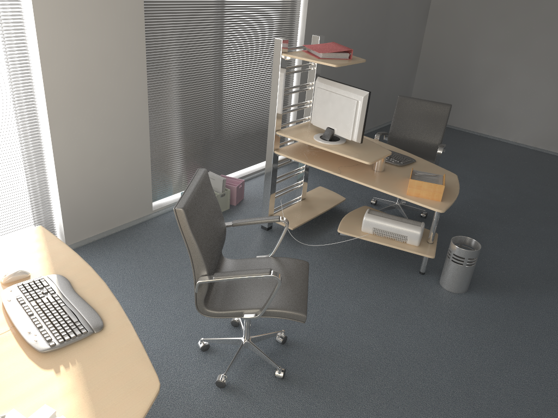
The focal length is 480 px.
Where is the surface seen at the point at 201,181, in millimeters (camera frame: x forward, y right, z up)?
(2445, -390, 139)

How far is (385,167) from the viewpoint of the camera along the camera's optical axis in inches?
144

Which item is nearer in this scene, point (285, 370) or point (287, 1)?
point (285, 370)

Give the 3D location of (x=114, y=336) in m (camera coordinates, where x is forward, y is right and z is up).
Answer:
(1.84, -0.63, -0.48)

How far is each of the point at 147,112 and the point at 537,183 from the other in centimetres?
448

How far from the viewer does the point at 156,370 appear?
8.71 ft

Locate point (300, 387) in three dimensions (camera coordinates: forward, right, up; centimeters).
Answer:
(263, 12, -97)

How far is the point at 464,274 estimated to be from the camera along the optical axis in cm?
346

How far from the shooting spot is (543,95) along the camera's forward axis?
21.5ft

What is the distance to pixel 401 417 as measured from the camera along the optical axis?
2505mm

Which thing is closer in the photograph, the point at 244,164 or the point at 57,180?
the point at 57,180

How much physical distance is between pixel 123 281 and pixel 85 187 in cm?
79

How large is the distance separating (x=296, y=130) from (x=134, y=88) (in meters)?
1.27

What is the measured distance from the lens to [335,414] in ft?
8.17

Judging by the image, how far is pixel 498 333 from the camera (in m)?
3.17

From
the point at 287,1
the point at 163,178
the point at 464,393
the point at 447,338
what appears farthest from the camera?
the point at 287,1

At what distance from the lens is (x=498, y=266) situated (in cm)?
392

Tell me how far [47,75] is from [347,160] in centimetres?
216

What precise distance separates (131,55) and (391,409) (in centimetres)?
289

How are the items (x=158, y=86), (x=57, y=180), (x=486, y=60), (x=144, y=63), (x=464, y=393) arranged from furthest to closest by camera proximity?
1. (x=486, y=60)
2. (x=158, y=86)
3. (x=144, y=63)
4. (x=57, y=180)
5. (x=464, y=393)

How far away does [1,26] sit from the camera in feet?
9.29

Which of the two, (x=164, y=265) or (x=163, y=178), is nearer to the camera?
(x=164, y=265)

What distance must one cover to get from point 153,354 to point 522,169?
516 centimetres
